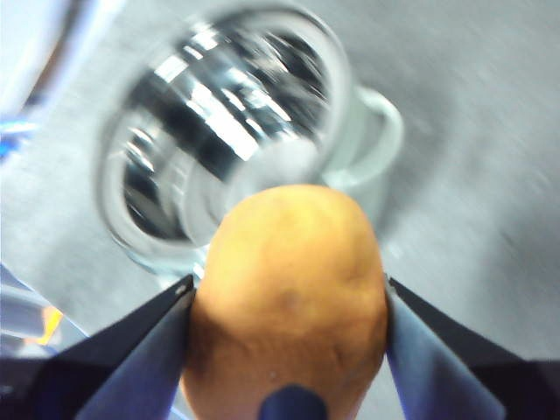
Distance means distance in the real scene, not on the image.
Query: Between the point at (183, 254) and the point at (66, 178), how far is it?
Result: roughly 44.8 cm
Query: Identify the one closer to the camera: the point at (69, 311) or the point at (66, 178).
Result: the point at (69, 311)
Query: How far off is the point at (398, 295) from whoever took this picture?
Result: roughly 11.3 cm
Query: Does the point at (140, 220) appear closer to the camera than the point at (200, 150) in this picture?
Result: yes
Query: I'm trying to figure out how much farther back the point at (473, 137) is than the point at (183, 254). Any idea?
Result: roughly 8.3 cm
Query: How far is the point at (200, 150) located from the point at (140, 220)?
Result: roughly 12.0 cm
